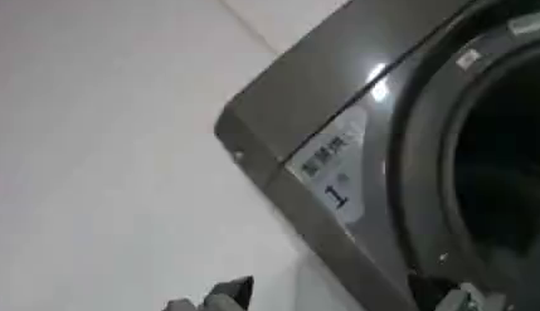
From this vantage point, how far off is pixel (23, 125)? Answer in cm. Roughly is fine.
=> roughly 178 cm
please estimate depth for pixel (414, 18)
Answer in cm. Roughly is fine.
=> roughly 60 cm
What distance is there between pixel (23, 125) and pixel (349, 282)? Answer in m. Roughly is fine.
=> roughly 1.68 m
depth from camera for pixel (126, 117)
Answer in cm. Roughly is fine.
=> roughly 168 cm
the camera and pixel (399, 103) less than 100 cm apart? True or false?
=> true
